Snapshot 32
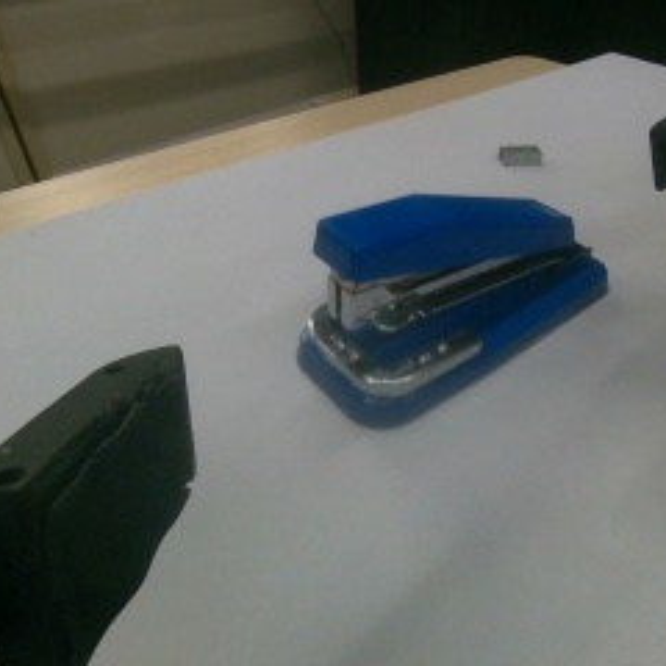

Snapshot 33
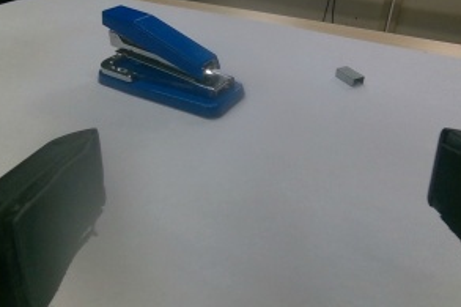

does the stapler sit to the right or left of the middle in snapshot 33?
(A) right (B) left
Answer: B
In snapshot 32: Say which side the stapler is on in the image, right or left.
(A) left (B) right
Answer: B
